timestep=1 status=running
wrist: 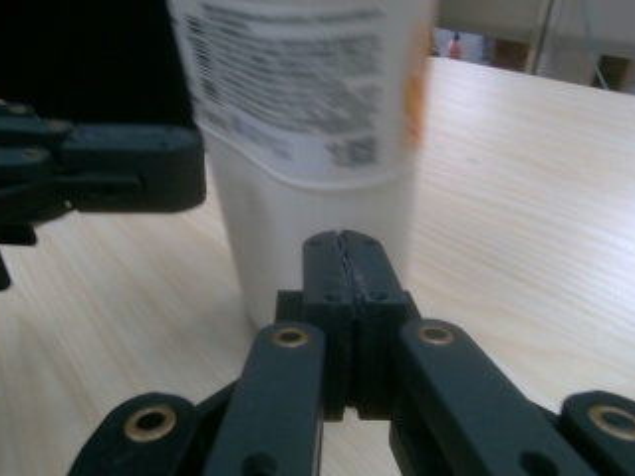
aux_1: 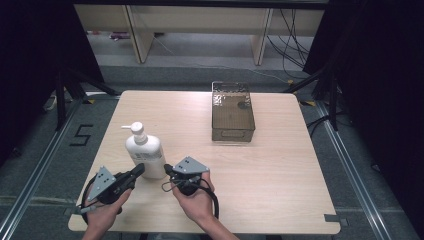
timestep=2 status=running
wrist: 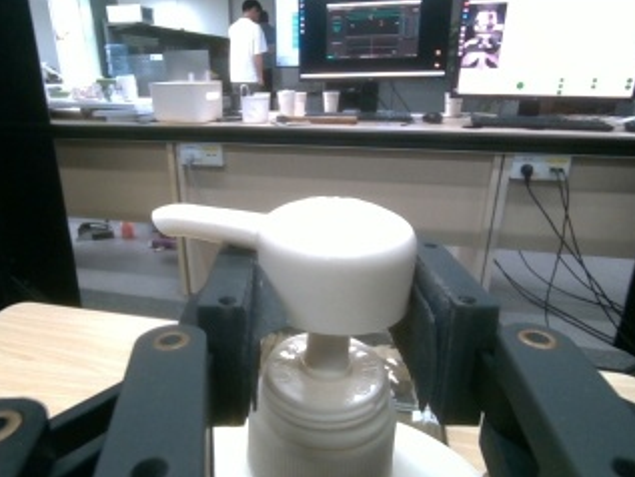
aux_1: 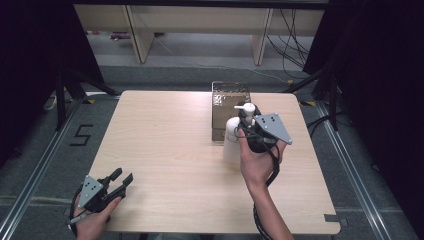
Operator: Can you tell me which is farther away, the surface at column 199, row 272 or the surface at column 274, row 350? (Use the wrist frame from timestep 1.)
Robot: the surface at column 199, row 272
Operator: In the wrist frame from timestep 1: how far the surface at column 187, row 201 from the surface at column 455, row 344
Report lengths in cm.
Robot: about 9.7 cm
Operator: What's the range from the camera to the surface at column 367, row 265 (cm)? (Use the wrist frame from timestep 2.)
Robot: about 8.1 cm
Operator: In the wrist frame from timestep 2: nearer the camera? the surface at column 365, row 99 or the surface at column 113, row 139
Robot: the surface at column 113, row 139
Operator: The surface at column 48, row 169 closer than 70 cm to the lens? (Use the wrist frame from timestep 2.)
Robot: no
